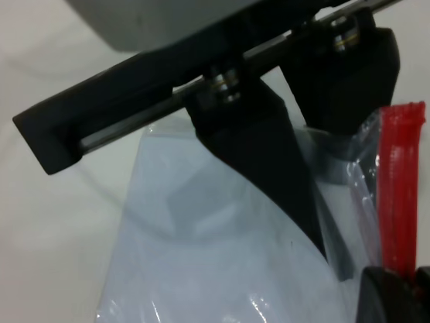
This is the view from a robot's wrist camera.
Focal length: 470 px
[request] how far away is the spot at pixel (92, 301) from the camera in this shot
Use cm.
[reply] 29.4cm
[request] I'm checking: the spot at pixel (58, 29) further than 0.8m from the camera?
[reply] No
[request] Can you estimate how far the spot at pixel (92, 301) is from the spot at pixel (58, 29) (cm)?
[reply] 21.2cm
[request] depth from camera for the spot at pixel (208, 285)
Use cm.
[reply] 26.4cm
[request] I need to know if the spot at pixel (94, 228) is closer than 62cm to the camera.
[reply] Yes
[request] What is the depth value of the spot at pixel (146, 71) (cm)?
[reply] 11.6cm
